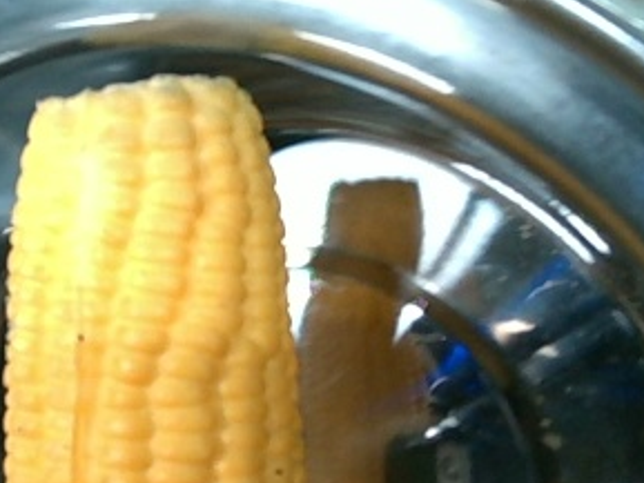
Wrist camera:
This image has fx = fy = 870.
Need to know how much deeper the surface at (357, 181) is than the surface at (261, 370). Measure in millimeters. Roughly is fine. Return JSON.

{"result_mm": 78}

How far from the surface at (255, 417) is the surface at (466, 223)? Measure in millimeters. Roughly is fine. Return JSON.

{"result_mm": 88}

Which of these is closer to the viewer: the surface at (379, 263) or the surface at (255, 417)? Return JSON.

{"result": "surface at (255, 417)"}

